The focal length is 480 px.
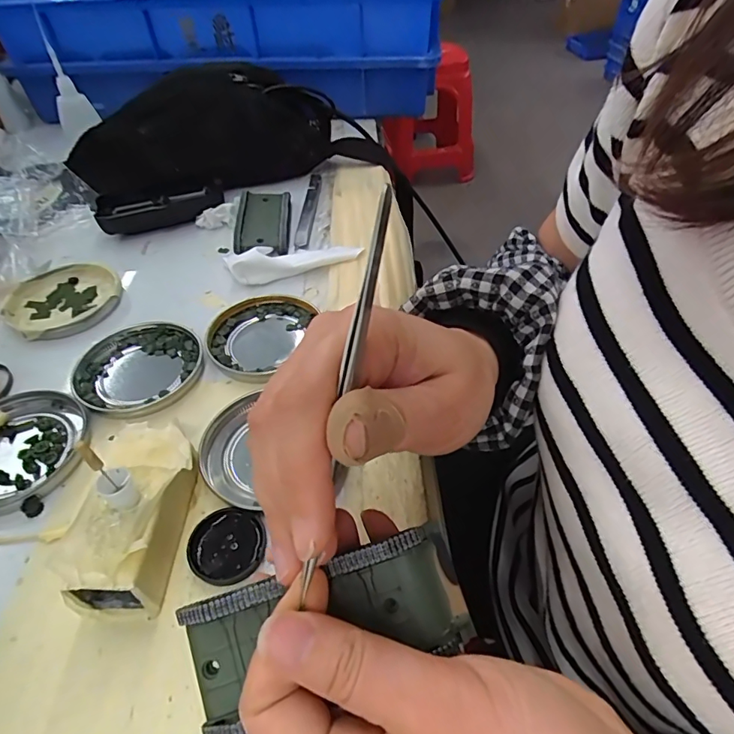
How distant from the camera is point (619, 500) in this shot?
0.589ft

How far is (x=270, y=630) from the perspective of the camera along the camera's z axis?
0.140m

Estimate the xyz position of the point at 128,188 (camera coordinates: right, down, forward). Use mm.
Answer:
(-223, -168, 452)

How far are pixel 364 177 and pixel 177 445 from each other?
0.367 m

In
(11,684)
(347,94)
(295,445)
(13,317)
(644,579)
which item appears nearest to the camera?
(295,445)

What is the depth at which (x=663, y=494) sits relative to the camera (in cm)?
16.4

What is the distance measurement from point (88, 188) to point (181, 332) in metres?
0.242

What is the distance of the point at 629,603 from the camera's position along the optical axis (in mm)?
166

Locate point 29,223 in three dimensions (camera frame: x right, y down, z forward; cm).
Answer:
(-31.1, -13.2, 44.4)

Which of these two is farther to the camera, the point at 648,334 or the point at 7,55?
the point at 7,55

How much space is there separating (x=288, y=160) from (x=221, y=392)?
1.011 feet

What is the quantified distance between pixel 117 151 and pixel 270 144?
0.462 ft

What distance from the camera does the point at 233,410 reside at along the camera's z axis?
285mm

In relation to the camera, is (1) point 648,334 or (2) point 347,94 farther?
(2) point 347,94

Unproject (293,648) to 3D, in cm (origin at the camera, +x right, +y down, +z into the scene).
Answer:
(-2.1, 8.1, 14.0)

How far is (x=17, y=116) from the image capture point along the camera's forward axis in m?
0.669

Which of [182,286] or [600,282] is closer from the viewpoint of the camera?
[600,282]

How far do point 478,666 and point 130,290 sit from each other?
1.264ft

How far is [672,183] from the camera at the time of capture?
17.4 centimetres

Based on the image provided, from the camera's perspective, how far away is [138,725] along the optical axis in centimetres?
18.6

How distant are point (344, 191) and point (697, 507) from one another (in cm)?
40.4

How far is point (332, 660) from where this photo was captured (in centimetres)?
13.8

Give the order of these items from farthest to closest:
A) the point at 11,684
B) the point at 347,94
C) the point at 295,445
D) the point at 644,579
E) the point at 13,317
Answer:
the point at 347,94 > the point at 13,317 > the point at 11,684 > the point at 644,579 > the point at 295,445
